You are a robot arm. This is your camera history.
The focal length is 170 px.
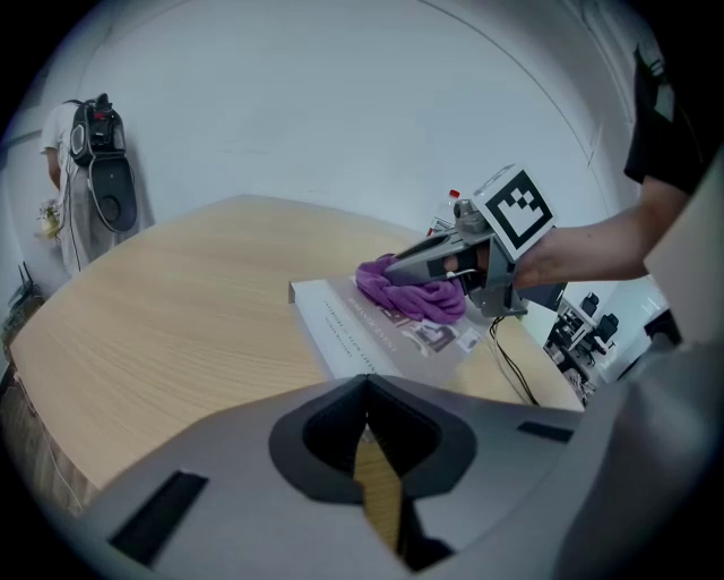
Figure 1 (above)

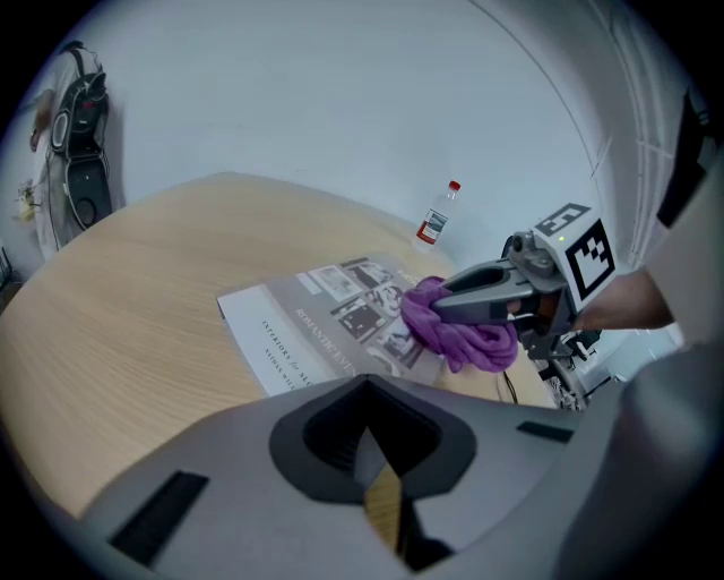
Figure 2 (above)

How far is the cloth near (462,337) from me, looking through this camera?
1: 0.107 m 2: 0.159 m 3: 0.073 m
2: 0.159 m
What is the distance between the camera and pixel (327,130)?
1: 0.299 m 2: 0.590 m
2: 0.590 m
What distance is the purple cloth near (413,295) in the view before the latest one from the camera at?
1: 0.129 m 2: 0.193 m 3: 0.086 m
2: 0.193 m
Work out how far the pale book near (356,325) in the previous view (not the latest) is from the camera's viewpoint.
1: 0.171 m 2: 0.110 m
1: 0.171 m
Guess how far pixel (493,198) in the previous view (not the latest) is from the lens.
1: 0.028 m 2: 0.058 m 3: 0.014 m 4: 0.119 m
4: 0.119 m
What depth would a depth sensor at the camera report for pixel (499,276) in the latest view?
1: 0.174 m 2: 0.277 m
1: 0.174 m
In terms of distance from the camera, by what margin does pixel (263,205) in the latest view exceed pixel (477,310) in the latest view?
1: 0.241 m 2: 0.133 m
1: 0.241 m
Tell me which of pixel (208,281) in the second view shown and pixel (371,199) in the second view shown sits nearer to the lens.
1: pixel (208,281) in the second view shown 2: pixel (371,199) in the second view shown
1: pixel (208,281) in the second view shown
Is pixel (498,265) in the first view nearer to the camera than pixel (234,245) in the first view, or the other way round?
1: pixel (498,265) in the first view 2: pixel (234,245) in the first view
1: pixel (498,265) in the first view
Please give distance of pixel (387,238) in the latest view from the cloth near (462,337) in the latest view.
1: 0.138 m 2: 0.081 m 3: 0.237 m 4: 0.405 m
4: 0.405 m
